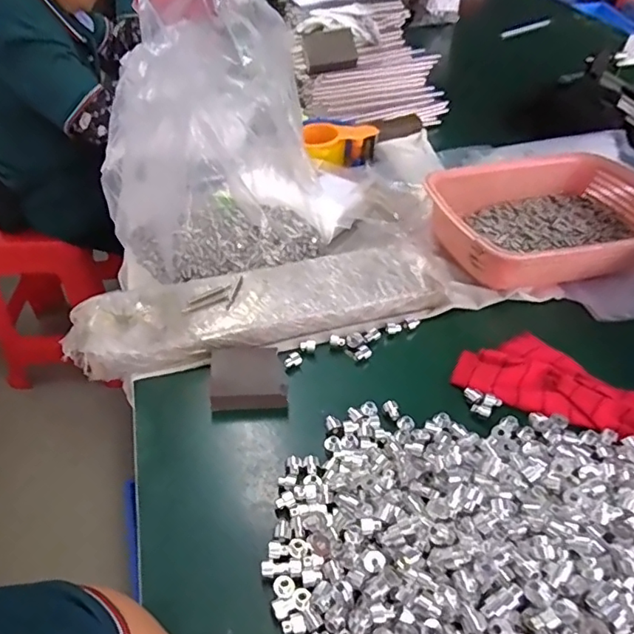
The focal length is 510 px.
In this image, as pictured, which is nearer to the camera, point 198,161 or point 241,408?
point 241,408

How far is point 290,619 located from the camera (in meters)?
0.372

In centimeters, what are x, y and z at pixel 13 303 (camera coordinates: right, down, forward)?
(-90.3, -4.1, 142.3)

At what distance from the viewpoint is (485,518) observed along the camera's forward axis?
1.345 ft

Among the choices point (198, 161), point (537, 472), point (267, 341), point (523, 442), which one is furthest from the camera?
point (198, 161)

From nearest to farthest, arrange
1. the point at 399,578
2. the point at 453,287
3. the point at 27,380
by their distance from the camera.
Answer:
the point at 399,578 < the point at 453,287 < the point at 27,380

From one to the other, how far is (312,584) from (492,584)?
0.136 m

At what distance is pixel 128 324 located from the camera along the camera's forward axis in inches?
21.99

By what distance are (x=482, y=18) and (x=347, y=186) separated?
1183 mm

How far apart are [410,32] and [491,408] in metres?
1.268

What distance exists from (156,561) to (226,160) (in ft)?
1.896

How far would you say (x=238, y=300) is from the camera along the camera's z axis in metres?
0.610

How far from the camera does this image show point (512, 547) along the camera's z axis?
1.283ft

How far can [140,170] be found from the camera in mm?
732

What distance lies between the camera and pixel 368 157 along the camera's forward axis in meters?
0.918

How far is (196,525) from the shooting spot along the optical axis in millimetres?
437

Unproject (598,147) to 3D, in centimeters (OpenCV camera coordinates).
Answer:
(43.8, -26.0, 92.3)

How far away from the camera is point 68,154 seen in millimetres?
1023

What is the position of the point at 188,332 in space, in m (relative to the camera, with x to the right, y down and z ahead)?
(-0.148, 0.019, 0.569)

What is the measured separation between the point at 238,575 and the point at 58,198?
0.993 m

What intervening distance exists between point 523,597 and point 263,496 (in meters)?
0.222

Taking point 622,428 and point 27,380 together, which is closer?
point 622,428
